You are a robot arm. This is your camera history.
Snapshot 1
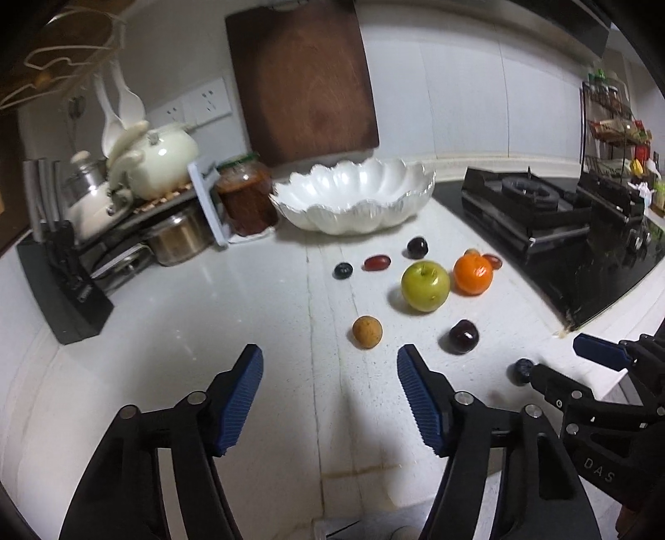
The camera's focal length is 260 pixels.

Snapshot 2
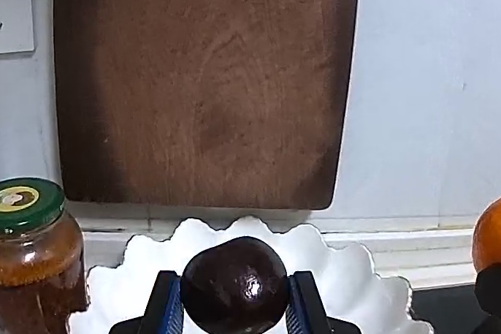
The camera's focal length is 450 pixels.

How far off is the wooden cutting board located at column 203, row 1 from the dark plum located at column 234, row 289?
12.1 inches
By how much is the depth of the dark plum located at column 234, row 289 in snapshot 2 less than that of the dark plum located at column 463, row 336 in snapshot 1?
3.0 inches
